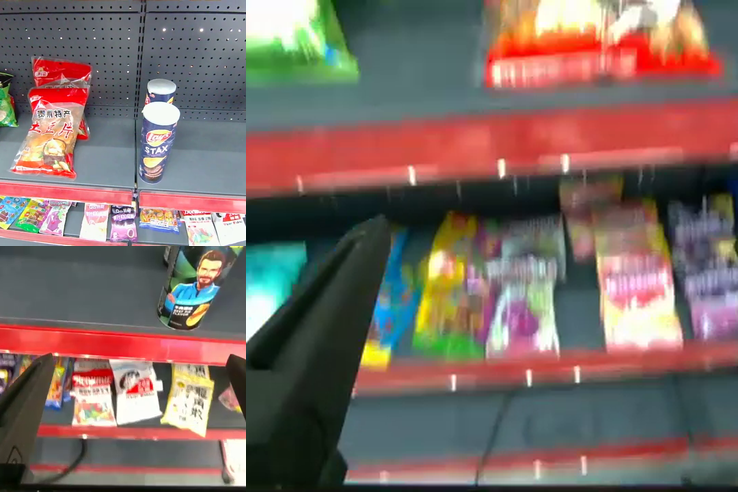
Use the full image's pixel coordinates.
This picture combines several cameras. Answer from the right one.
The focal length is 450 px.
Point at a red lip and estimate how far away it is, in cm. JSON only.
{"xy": [506, 144], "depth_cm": 32.6}
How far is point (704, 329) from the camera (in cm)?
65.9
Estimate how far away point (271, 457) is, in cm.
6.6
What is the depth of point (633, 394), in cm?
100.2
